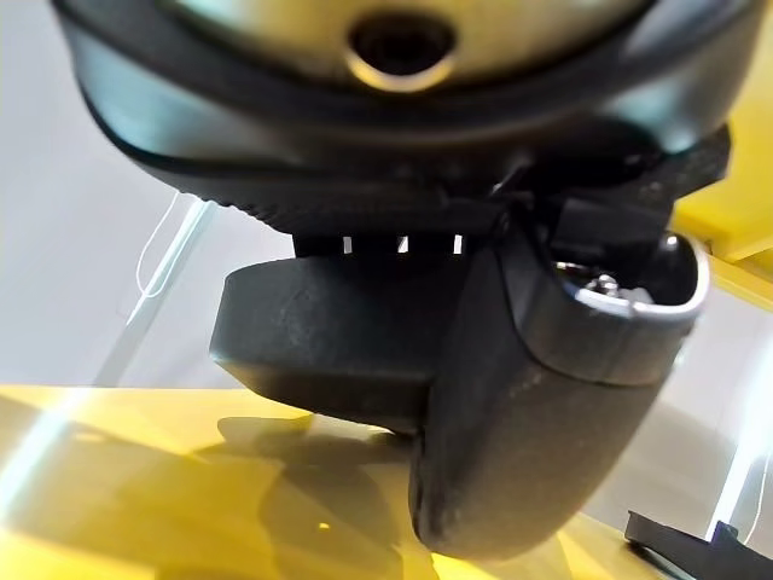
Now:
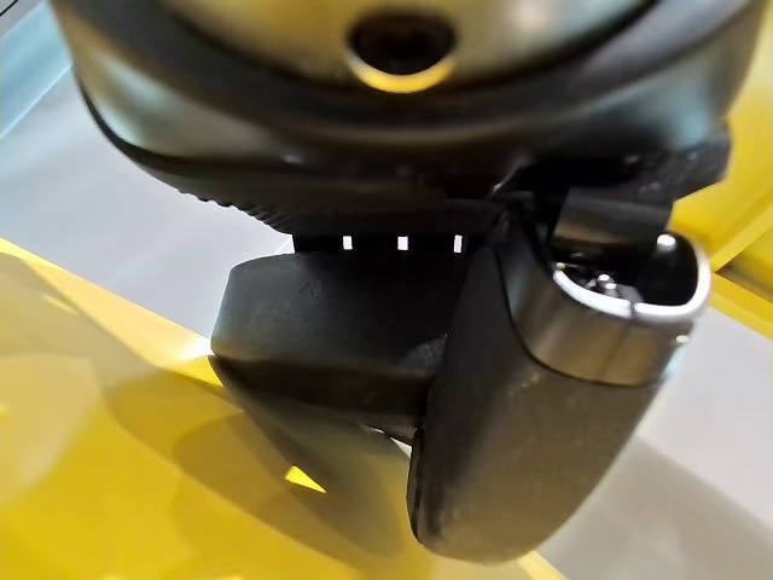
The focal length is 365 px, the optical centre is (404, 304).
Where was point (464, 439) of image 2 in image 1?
on the gripper
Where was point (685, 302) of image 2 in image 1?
on the gripper
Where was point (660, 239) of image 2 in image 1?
on the gripper
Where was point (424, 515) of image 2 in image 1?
on the gripper
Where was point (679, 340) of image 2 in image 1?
on the gripper
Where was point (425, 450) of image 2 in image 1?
on the gripper
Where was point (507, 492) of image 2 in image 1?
on the gripper
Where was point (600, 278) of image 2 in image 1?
on the gripper
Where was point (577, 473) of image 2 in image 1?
on the gripper
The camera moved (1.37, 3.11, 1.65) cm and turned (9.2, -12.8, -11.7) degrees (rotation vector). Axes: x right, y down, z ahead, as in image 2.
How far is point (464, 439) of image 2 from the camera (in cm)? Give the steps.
Same point in image 1: it moves with the camera, so can't triangulate
Depth ~ 6.7 cm
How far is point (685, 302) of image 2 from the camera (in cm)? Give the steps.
Same point in image 1: it moves with the camera, so can't triangulate
Depth ~ 5.6 cm
